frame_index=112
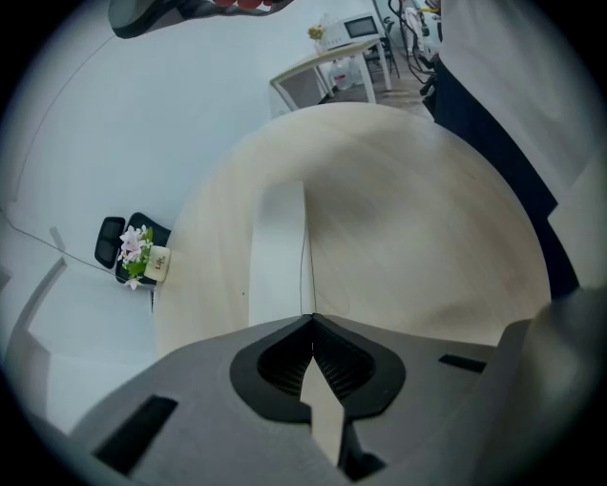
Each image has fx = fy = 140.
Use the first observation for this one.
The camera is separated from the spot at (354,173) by 14.4 cm.
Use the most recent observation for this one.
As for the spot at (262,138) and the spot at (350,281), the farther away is the spot at (262,138).
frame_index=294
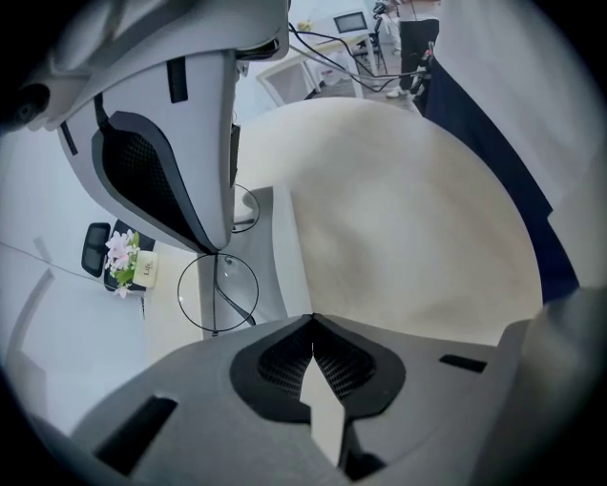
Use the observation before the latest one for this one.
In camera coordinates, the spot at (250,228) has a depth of 20.1 cm.
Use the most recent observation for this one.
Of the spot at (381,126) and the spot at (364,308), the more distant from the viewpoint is the spot at (381,126).
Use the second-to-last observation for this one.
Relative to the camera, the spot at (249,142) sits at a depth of 34.5 cm.
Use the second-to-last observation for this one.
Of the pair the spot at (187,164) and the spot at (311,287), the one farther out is the spot at (187,164).
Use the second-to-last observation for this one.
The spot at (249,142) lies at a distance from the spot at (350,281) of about 43.4 cm.
